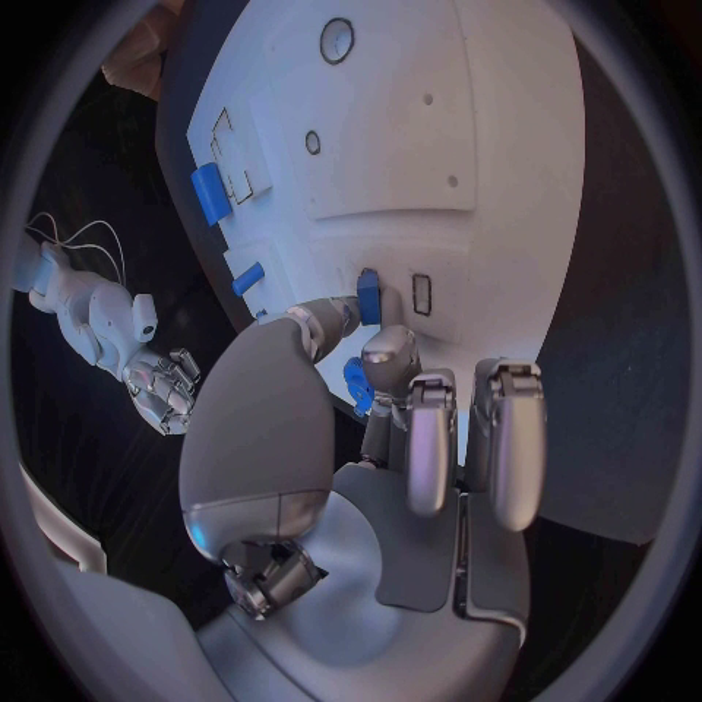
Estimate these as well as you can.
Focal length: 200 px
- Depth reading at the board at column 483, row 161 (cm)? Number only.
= 6.2
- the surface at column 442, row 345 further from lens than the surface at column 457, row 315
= Yep.
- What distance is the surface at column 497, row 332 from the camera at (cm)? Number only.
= 10.6
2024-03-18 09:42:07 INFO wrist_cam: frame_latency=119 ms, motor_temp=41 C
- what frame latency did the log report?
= 119 ms
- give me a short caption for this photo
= a wrist camera's view of a metallic robot hand reaching over a white surface with blue pieces on it.
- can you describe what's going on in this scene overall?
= a grey and silver robot hand is in the foreground, with its fingers reaching towards a white surface that has blue pieces and dark outlined shapes on it. another robot arm with a metallic hand is off to the left against a dark background. the whole view is framed by a round dark rim.
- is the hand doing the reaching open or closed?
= partly closed, with thumb and finger pinched around a blue piece
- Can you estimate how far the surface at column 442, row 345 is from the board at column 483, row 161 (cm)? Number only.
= 10.1
